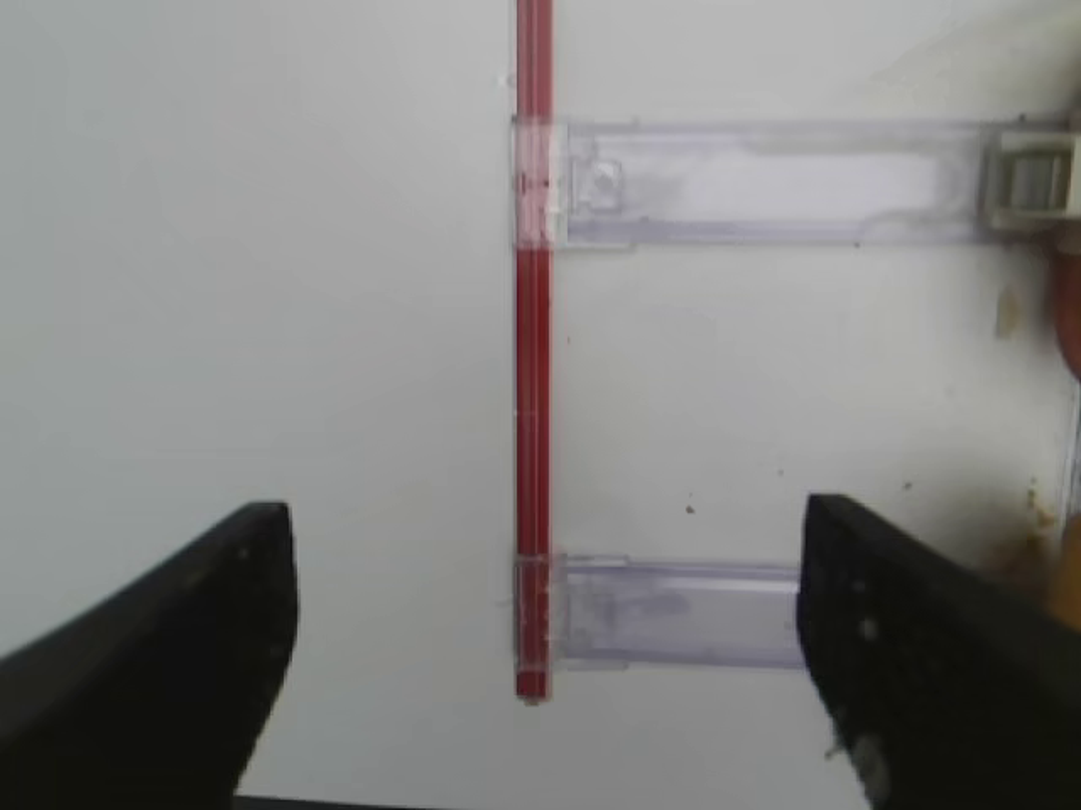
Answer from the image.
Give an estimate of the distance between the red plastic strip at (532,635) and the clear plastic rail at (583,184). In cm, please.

Approximately 14.8 centimetres.

